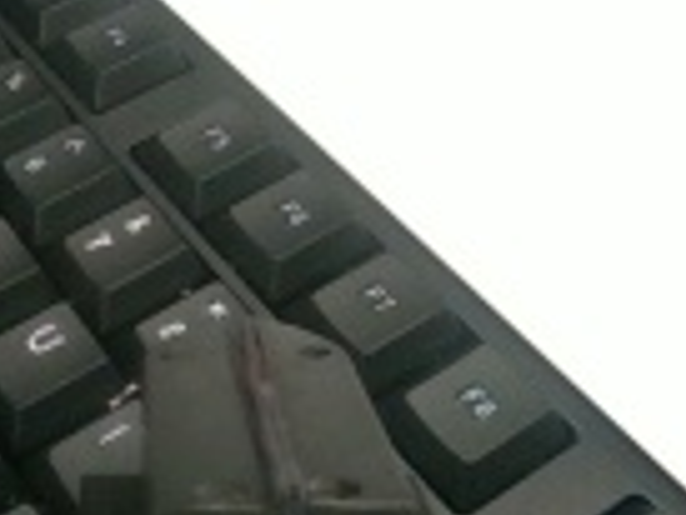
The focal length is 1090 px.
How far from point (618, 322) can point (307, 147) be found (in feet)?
0.18

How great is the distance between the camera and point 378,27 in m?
0.22

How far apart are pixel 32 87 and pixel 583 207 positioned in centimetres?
9.3

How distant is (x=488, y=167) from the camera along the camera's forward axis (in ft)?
0.65

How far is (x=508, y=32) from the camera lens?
22.0 cm

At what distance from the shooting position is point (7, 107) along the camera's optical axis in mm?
167

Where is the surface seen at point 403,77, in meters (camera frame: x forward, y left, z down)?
(0.210, -0.010, -0.033)

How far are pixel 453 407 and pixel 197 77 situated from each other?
0.07 m

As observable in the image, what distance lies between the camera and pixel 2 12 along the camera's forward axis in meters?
0.19

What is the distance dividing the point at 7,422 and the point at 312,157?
61mm

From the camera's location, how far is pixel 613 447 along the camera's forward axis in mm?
138

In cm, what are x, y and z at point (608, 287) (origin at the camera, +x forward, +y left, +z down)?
(18.2, -4.1, 0.5)

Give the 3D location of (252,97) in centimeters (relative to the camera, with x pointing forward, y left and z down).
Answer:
(17.4, 1.5, -2.5)

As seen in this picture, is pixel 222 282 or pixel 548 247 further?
pixel 548 247

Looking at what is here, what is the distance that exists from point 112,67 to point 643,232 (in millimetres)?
90

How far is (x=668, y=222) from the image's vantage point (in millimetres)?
192

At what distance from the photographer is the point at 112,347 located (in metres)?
0.14

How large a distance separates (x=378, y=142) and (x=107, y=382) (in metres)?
0.08

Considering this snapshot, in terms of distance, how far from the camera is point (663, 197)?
196 mm
